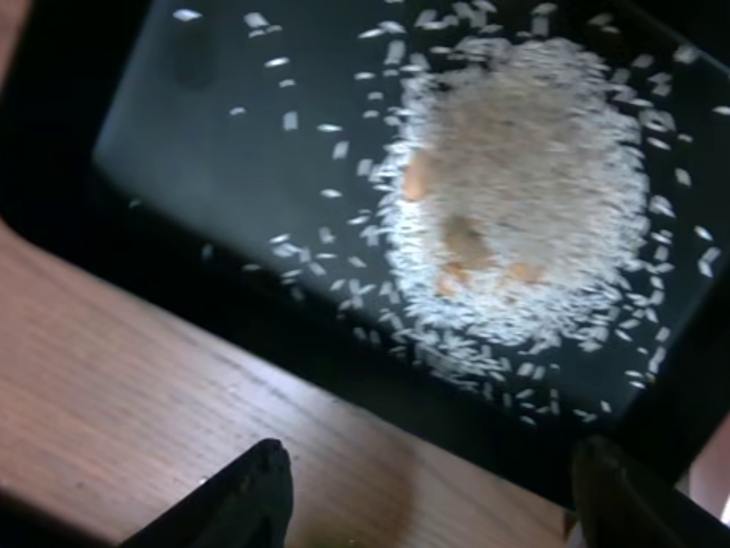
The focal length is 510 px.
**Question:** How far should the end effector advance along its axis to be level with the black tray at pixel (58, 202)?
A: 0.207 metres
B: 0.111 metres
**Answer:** B

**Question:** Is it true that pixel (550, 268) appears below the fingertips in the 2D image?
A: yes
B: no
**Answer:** B

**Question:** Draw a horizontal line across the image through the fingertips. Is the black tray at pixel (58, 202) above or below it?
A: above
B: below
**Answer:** A

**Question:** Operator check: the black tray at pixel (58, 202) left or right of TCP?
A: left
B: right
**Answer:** A

